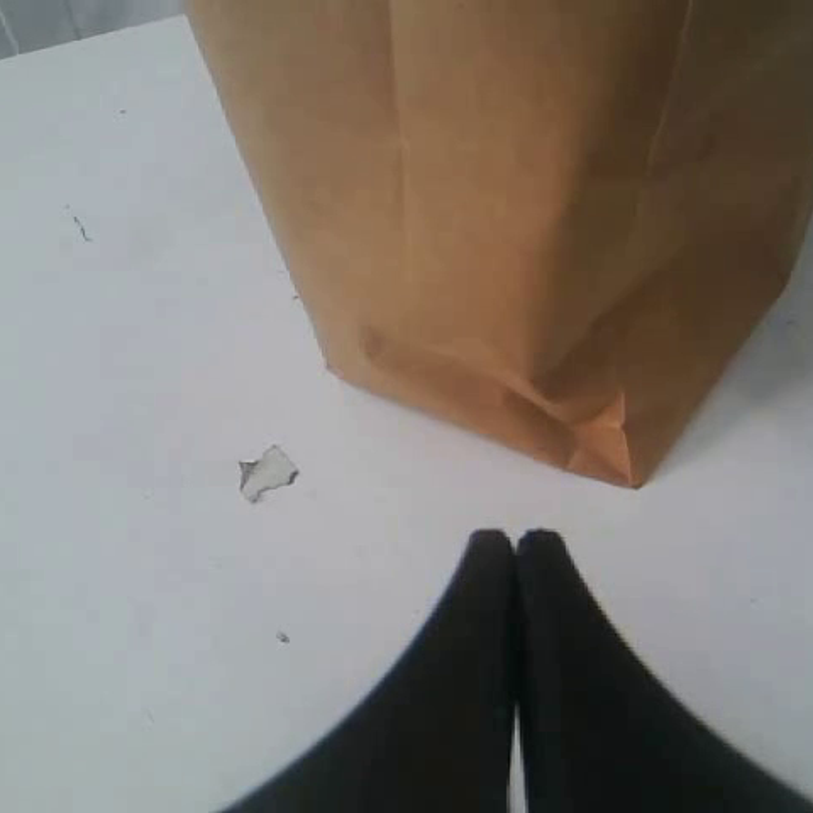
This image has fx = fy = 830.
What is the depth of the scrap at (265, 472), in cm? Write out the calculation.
True span ≈ 1.8 cm
Opposite edges: (239, 486), (290, 460)
Apparent span = √((290 − 239)² + (486 − 460)²) = 57 px
Depth = focal length × true span ÷ apparent span = 830 × 1.8 ÷ 57 = 26.2 cm
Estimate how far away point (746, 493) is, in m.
0.26
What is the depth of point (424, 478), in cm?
26.7
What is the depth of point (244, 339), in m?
0.33
